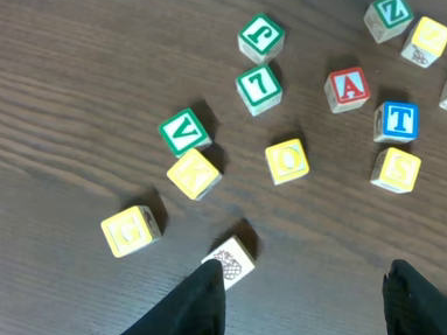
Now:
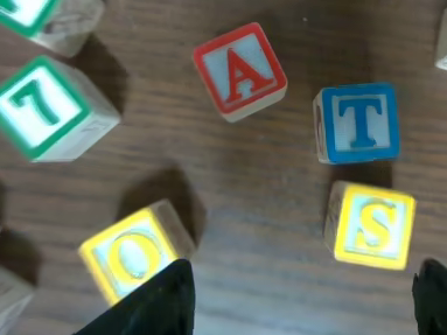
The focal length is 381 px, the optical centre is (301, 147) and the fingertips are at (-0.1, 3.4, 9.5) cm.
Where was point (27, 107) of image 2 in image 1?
[254, 84]
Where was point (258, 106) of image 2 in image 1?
[351, 105]
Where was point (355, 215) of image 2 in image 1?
[392, 162]
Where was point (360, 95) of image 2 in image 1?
[401, 107]
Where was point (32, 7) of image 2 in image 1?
[264, 42]
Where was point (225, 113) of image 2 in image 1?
[340, 103]
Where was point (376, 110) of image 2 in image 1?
[408, 115]
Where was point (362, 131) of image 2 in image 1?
[400, 123]
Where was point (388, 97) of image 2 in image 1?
[414, 110]
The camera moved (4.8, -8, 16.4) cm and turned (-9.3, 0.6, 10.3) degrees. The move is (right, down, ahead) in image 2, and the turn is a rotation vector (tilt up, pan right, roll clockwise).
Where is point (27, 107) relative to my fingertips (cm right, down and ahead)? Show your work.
Match in image 1: (254, 84)
Lens distortion: small
Corrected for the turn = (254, 84) rotated by (9.3, -0.6, -10.3) degrees = (231, 29)
Shift in x = 231 - 27 = 204 px
Pixels from centre = 231 - 301 = -70 px
Depth = (focal length * move right - pixels from centre * move ahead) / shift = (381 * 4.8 - (-70) * 16.4) / 204 = (1828.8 - (-1148)) / 204 = 2976.8 / 204 = 14.6 cm
Right of the camera ≈ -10.7 cm
Down from the camera ≈ -1.5 cm
Offset = (right, down, depth) - fingertips = (-10.7, -1.5, 14.6) - (-0.1, 3.4, 9.5) = (-10.6, -4.9, 5.1) cm
If I closed now, would that point be between the fingertips? no
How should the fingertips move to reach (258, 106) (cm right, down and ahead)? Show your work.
Match in image 1: (351, 105)
Lens distortion: small
Corrected for the turn = (351, 105) rotated by (9.3, -0.6, -10.3) degrees = (334, 33)
Shift in x = 334 - 258 = 76 px
Pixels from centre = 334 - 301 = 33 px
Depth = (focal length * move right - pixels from centre * move ahead) / shift = (381 * 4.8 - 33 * 16.4) / 76 = (1828.8 - 541.2) / 76 = 1287.6 / 76 = 16.9 cm
Right of the camera = (x - centre x) * depth / focal length = (258 - 301) * 16.9 / 381 = -1.9 cm
Down from the camera = (y - centre y) * depth / focal length = (106 - 147) * 16.9 / 381 = -1.8 cm
Offset = (right, down, depth) - fingertips = (-1.9, -1.8, 16.9) - (-0.1, 3.4, 9.5) = (-1.8, -5.2, 7.4) cm
If I closed now, would that point be between the fingertips? no
